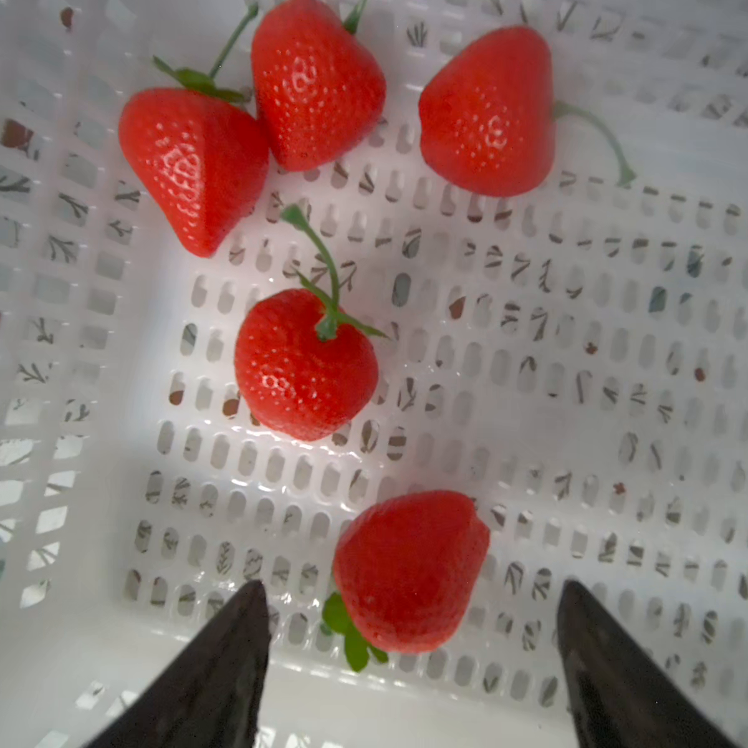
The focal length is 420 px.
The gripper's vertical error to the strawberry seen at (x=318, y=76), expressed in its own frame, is 0.102 m up.
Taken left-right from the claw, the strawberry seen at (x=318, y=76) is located 0.027 m left.
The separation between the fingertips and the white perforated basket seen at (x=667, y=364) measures 0.107 m.
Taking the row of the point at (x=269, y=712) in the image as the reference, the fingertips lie above it.
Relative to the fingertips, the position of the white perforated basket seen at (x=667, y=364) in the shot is higher.
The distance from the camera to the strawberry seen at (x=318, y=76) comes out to 0.111 m.
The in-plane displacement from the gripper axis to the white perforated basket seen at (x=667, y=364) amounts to 0.082 m right and 0.026 m up.
